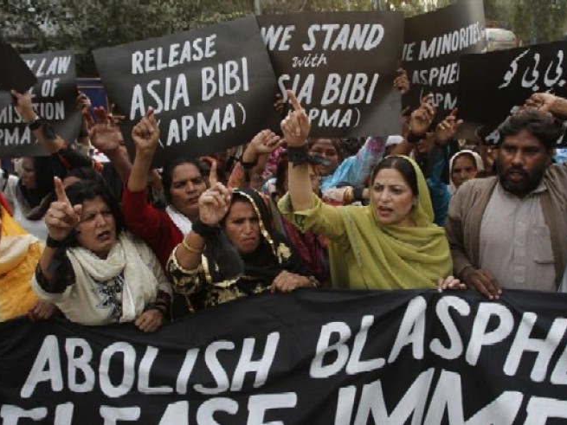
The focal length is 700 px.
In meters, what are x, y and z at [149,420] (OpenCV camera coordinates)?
(-0.59, 0.91, 3.06)

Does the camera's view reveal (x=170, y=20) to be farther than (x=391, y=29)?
Yes

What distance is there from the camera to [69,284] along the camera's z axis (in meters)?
2.83

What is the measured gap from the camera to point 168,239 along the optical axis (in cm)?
329

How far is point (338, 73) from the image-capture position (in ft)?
12.4

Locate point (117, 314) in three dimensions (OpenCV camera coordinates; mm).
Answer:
(-729, 448, 3073)

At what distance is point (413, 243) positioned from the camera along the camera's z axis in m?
3.12

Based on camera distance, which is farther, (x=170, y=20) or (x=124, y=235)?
(x=170, y=20)

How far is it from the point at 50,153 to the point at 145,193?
46.8 inches

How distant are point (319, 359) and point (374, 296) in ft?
1.18

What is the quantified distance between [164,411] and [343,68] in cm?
199

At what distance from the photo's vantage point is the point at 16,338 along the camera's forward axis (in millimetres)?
3128

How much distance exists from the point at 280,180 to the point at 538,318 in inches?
66.5

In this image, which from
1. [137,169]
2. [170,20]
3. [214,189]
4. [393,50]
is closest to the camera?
[214,189]

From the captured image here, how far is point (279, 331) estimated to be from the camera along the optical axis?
306 cm

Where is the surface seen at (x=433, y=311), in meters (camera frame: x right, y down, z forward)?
(0.63, 0.42, 2.95)

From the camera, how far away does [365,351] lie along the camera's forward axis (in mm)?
2978

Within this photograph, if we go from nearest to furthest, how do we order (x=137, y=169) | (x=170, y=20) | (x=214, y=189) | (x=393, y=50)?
1. (x=214, y=189)
2. (x=137, y=169)
3. (x=393, y=50)
4. (x=170, y=20)

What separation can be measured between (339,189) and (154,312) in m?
1.63

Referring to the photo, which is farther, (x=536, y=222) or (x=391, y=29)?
(x=391, y=29)

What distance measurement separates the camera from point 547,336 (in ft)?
9.29

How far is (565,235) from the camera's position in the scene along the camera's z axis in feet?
10.1

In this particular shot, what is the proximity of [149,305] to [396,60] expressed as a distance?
185 cm
